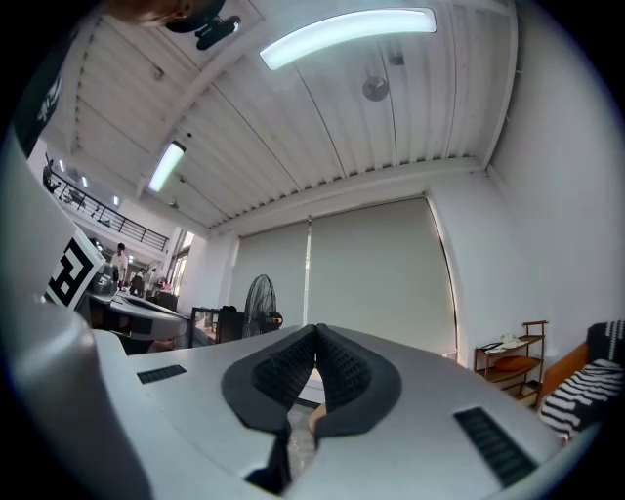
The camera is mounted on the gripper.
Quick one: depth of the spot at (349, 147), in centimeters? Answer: 177
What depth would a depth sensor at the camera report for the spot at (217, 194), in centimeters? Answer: 256
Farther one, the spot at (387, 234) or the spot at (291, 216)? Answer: spot at (291, 216)
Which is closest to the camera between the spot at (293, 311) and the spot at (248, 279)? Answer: spot at (293, 311)
